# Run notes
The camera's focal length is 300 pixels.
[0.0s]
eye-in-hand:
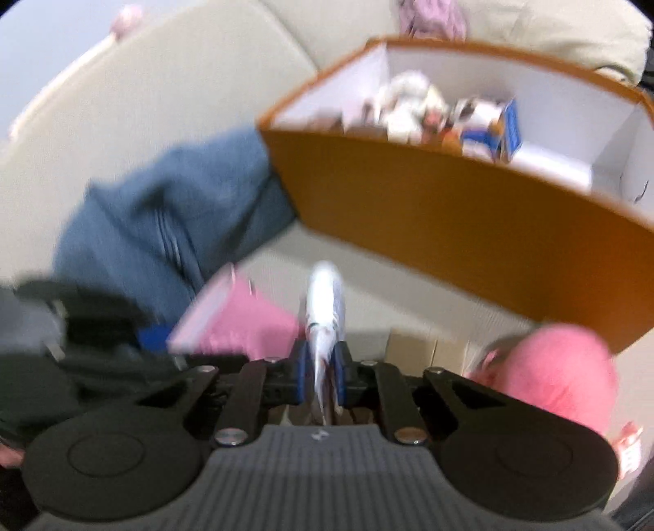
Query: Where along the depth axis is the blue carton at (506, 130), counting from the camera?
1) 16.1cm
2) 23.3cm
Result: 2
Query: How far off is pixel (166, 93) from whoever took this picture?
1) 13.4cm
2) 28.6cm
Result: 2
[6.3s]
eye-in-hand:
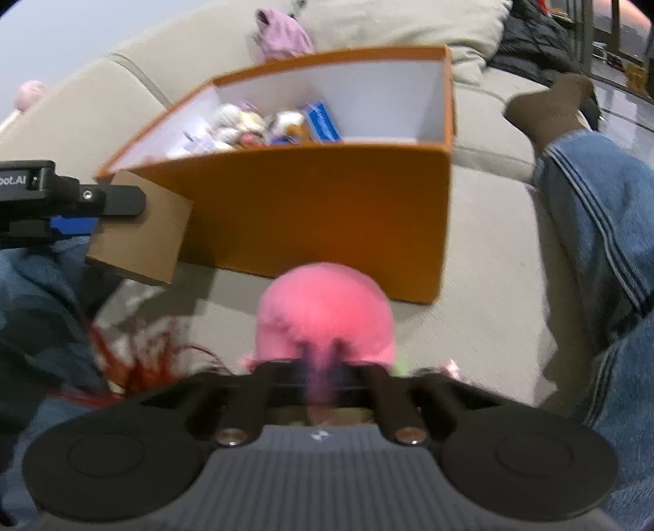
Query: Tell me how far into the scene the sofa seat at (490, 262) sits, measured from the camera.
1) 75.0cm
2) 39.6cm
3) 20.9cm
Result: 3
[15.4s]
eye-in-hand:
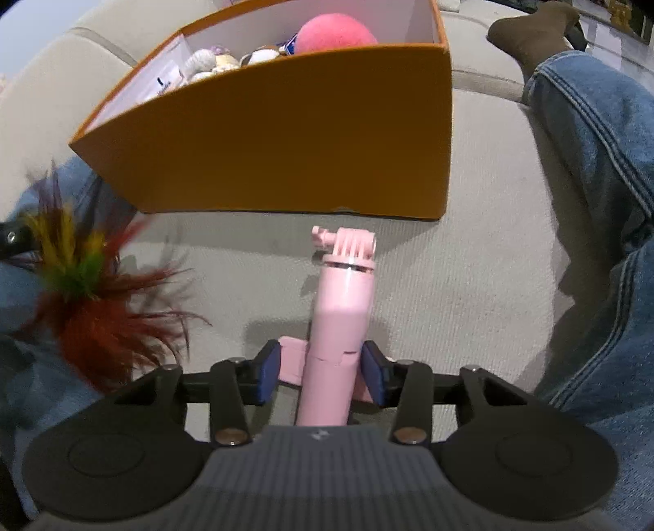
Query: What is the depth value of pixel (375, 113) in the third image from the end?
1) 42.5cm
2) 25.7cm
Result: 2
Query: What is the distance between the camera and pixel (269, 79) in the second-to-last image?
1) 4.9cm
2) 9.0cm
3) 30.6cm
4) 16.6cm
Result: 3
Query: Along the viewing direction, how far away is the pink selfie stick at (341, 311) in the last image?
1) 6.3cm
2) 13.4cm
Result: 2
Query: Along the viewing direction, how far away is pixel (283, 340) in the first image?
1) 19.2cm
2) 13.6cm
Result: 1
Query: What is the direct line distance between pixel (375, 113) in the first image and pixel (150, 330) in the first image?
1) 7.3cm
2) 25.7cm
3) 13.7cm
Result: 2
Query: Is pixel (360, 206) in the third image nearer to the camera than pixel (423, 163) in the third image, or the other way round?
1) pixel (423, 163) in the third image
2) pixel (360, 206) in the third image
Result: 1
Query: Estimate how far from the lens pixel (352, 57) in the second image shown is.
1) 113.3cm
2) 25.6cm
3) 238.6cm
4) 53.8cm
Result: 2
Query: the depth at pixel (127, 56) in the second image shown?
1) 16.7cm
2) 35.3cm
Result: 2
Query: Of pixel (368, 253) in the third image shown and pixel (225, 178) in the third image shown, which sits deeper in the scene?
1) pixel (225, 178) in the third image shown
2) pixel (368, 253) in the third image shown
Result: 1
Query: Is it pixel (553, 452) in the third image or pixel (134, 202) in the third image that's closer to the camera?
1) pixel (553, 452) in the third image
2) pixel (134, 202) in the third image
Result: 1
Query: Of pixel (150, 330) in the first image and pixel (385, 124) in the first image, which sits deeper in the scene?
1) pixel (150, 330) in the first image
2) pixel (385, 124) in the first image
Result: 2
